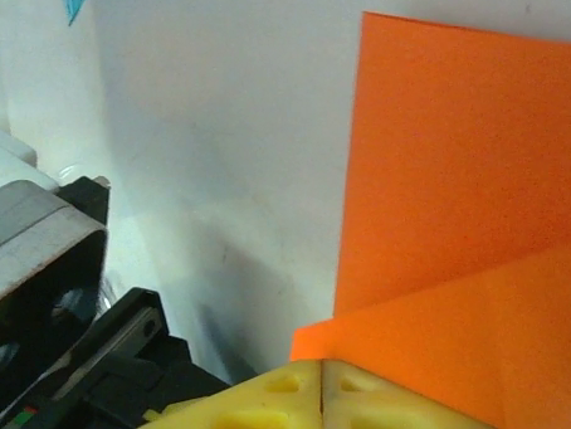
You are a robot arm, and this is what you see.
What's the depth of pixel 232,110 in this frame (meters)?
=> 0.154
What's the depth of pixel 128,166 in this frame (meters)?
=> 0.253
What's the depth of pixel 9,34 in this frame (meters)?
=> 0.510
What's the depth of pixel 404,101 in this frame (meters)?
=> 0.097
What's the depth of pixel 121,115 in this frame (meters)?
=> 0.248
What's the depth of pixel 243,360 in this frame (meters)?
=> 0.180
